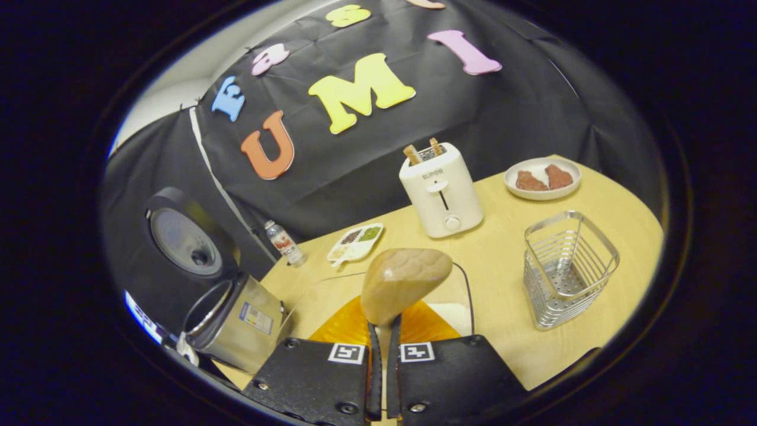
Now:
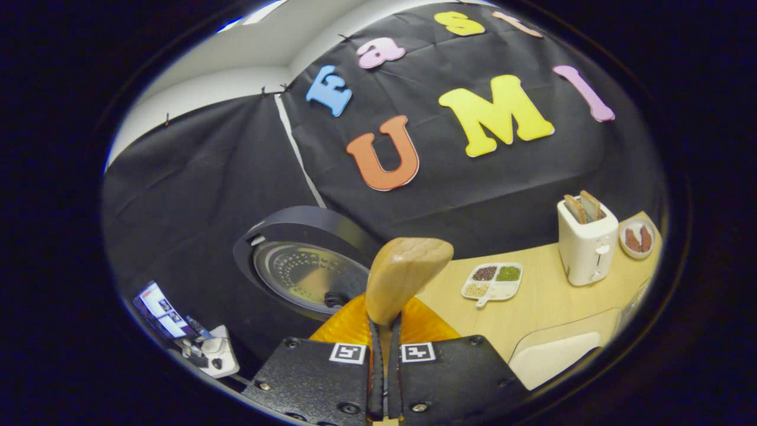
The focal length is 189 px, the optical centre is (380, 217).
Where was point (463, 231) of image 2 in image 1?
[341, 202]
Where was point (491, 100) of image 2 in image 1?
[352, 80]
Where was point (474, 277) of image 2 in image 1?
[342, 242]
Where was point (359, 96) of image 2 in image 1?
[249, 100]
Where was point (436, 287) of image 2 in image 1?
[314, 256]
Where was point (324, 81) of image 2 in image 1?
[225, 92]
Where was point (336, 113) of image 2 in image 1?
[233, 119]
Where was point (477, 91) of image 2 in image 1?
[342, 75]
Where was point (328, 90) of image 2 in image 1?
[228, 98]
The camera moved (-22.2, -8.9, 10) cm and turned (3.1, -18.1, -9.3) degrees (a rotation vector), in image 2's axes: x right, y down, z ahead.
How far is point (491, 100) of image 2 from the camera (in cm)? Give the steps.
Match in image 1: (352, 80)
Lens distortion: too large to triangulate
Depth ≈ 44.6 cm
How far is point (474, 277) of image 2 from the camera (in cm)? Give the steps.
Match in image 1: (342, 242)
Lens distortion: too large to triangulate
Depth ≈ 50.6 cm
